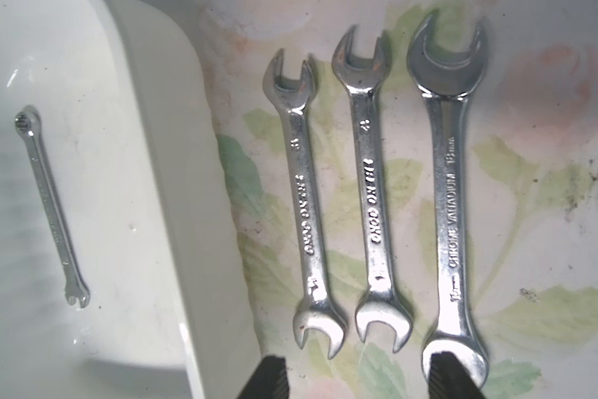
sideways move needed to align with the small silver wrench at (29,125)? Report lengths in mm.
202 mm to the left to line up with the small silver wrench at (29,125).
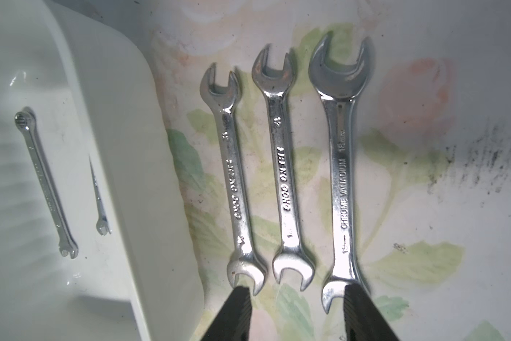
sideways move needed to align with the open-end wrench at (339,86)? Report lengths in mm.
29 mm to the right to line up with the open-end wrench at (339,86).
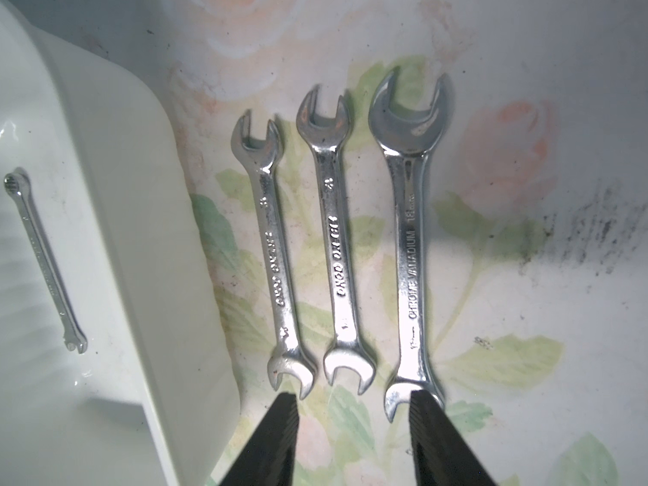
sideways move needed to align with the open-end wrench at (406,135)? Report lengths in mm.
28 mm to the right to line up with the open-end wrench at (406,135).
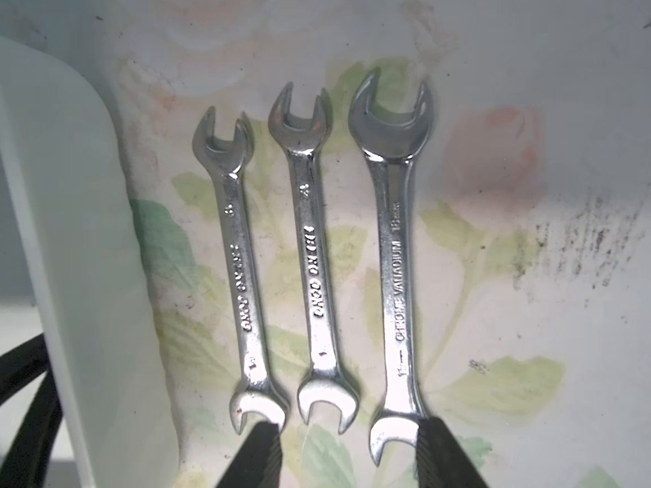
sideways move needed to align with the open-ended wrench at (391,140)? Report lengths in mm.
22 mm to the right to line up with the open-ended wrench at (391,140).
